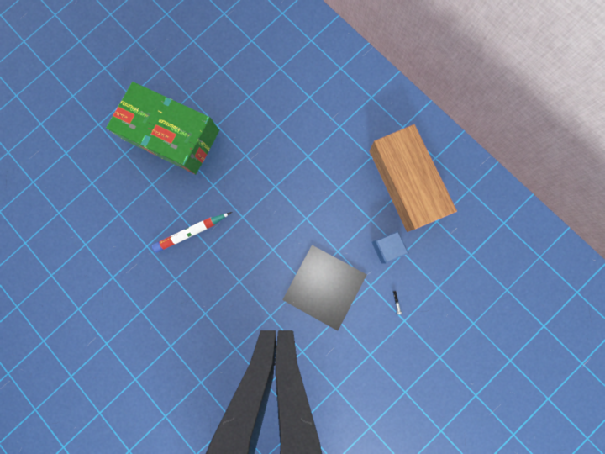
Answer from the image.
Does the cube at x=390, y=247 lie closer than 14 centimetres to the tips of the claw? Yes or no?
=> no
Compute the distance from the fingertips to the tile at x=324, y=287. No need to be exact. Tell me briefly.
=> About 21 centimetres from the tile at x=324, y=287.
Determine if the pen is positioned left of the end effector. Yes or no?
=> yes
Which way is the block at x=411, y=178 from the fingertips, left or right, and how far? No need to be exact. Tell me briefly.
=> Looks like 12 centimetres right.
